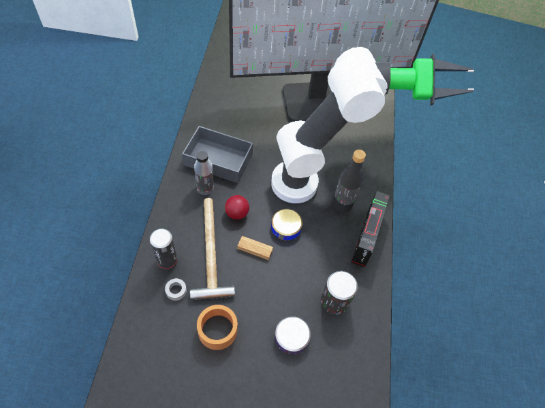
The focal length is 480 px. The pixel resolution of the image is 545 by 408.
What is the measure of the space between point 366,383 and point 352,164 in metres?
0.53

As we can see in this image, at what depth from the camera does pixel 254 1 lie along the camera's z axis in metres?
1.26

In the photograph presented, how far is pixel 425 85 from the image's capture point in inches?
47.35

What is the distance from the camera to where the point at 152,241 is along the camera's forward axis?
3.757 feet

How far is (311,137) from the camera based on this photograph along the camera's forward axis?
1.21 metres

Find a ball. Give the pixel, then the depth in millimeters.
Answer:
[237,207], 1296 millimeters

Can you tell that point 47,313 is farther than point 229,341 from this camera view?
Yes

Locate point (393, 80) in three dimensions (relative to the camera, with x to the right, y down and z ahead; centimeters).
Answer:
(30.4, -31.1, 120.4)

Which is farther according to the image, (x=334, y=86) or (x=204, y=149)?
(x=204, y=149)

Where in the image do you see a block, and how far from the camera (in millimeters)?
(255, 247), 1284 millimeters

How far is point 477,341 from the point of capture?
6.410ft

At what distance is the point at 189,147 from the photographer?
1.42 m

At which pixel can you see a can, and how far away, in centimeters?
(292,335), 114.4 centimeters

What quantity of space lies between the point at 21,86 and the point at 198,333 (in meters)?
2.06

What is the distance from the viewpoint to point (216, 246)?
1.30 m

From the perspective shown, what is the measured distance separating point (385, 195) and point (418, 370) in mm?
921

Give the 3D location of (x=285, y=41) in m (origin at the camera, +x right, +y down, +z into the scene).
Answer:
(0.038, -0.470, 1.379)

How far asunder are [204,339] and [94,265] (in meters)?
1.09

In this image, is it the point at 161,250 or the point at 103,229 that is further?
the point at 103,229

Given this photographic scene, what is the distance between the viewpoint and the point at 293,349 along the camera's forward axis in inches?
44.36
